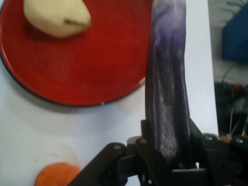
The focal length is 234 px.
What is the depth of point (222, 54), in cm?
106.1
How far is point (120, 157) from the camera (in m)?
0.13
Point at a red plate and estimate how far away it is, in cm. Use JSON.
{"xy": [89, 65], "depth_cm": 36.3}
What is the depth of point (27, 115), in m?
0.34
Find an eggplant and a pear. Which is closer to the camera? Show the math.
Eggplant: pixel (169, 89), depth ≈ 16.7 cm
Pear: pixel (56, 17), depth ≈ 31.4 cm
Compare the depths: 16.7 < 31.4
Closer: eggplant
